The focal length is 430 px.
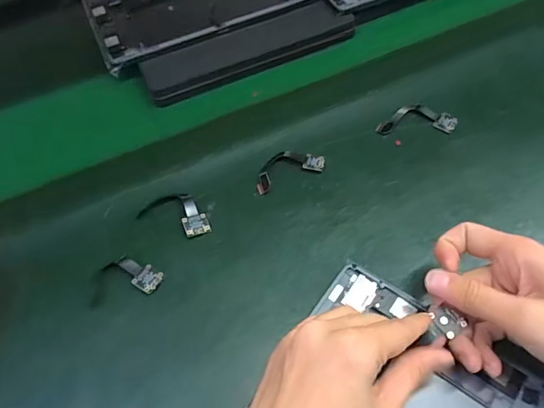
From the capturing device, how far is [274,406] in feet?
0.748

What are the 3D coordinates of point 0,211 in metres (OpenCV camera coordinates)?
(-0.252, 0.007, 0.409)

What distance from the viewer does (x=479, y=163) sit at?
411 mm

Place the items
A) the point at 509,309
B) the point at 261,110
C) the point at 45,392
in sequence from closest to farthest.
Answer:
the point at 509,309
the point at 45,392
the point at 261,110

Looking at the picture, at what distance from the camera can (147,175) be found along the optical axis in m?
0.426

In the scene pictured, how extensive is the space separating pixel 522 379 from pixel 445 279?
9.1 cm

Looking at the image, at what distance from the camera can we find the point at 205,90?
47.5cm

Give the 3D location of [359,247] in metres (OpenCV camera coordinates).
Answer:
(0.075, 0.038, 0.371)

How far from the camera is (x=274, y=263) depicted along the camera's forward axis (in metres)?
0.364

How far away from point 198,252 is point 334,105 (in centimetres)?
20.8

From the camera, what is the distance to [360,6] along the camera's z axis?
500mm

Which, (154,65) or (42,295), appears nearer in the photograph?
(42,295)

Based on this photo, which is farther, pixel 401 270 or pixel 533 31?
pixel 533 31

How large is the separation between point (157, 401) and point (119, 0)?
18.35 inches

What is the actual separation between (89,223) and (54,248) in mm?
35

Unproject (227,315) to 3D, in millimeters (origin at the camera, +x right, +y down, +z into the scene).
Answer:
(-34, 86, 337)

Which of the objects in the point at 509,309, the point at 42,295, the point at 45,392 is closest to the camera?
the point at 509,309

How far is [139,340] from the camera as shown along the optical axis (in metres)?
0.334

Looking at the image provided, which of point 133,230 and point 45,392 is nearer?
point 45,392

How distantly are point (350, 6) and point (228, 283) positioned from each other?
0.352m

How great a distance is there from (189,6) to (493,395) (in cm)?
50.3

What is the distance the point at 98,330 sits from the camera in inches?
13.40

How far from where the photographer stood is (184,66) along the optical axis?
0.475 metres
